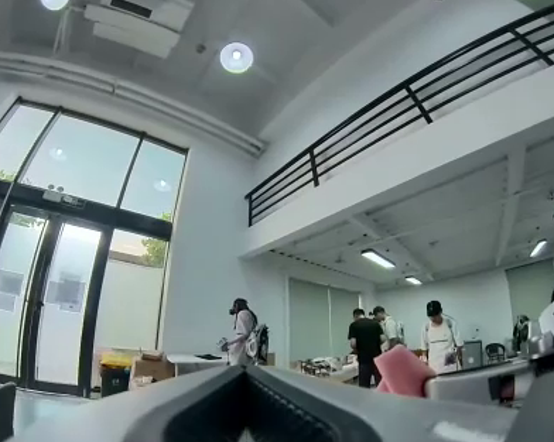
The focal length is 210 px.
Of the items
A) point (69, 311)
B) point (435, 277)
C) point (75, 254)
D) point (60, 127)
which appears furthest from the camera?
point (435, 277)

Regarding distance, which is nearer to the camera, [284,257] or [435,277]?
[284,257]

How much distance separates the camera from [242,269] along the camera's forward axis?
11.244 ft

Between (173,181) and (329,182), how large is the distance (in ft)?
8.52

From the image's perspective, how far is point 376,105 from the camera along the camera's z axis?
252.7 cm

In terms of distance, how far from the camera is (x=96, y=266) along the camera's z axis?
2.19 meters

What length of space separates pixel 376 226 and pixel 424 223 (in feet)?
2.55

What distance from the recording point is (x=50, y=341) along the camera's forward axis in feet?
4.66

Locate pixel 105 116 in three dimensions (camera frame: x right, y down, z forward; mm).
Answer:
(-2849, -1977, 2921)

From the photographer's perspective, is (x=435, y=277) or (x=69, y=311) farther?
(x=435, y=277)

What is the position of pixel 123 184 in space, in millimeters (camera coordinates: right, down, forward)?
(-2346, -668, 2854)

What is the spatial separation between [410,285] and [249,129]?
5656 mm

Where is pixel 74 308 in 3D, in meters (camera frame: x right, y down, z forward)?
(-2.515, 1.003, 1.790)

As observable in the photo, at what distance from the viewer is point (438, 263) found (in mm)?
4507

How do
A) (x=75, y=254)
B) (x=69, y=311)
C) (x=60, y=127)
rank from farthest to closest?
(x=60, y=127) → (x=75, y=254) → (x=69, y=311)

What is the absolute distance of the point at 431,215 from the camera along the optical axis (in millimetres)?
2829

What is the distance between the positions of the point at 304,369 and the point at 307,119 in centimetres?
445.9

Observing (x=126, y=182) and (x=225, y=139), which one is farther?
(x=225, y=139)

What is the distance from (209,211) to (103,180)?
5.832 ft

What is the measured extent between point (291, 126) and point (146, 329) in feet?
13.34

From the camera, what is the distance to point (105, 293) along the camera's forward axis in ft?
7.00

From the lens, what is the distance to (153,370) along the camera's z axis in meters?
1.68

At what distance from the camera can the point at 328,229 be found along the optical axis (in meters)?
3.14
